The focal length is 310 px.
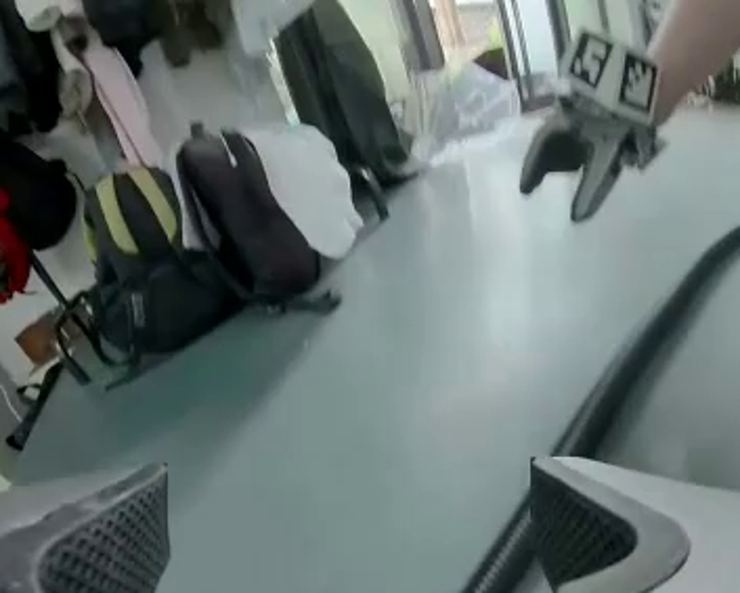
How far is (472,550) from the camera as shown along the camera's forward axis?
23.8 centimetres

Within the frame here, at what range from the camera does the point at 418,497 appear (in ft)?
0.974

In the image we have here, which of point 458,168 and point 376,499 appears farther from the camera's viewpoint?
point 458,168

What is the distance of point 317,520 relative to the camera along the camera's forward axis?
29.8 cm

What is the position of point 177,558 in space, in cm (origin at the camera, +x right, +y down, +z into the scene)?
(-23.3, 31.9, 27.3)

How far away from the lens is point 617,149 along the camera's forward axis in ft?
0.844

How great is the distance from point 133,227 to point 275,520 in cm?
64.1

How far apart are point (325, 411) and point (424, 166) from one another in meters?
1.301

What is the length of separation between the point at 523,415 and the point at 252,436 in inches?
14.57

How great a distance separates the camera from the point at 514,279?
57.0 centimetres

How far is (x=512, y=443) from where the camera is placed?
0.319 meters

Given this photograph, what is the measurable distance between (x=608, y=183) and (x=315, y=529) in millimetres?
483

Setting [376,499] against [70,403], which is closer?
[376,499]

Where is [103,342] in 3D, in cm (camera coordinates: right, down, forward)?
(-61.8, 10.1, 59.3)

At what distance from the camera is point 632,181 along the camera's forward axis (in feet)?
2.633

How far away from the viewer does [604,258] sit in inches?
21.31

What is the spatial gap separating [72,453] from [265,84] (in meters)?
1.282

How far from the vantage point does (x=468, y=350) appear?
0.457 metres

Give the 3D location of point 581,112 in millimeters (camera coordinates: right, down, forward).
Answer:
(226, -198, 279)

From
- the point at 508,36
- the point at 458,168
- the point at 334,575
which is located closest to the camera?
the point at 334,575

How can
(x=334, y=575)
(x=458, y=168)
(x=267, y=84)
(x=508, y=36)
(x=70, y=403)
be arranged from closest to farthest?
(x=334, y=575) → (x=70, y=403) → (x=267, y=84) → (x=458, y=168) → (x=508, y=36)

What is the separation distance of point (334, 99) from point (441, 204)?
526mm
